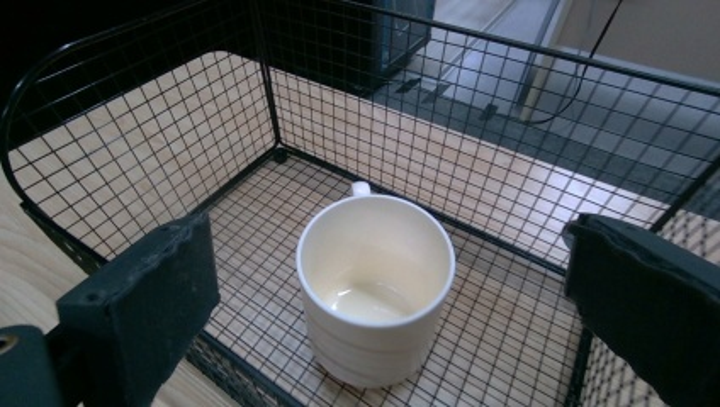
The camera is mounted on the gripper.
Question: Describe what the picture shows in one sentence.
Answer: A gripper's two dark fingers reach over a black wire mesh basket with a single pale mug inside it.

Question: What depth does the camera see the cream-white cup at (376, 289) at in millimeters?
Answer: 276

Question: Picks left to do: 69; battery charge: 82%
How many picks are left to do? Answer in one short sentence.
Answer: There are 69 picks left to do.

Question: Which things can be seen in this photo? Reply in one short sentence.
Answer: A white mug, a black wire basket, dark gripper fingers, a pale wooden surface and a dark cable are in view.

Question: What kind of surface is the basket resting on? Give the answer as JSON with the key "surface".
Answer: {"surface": "pale wood-grain surface"}

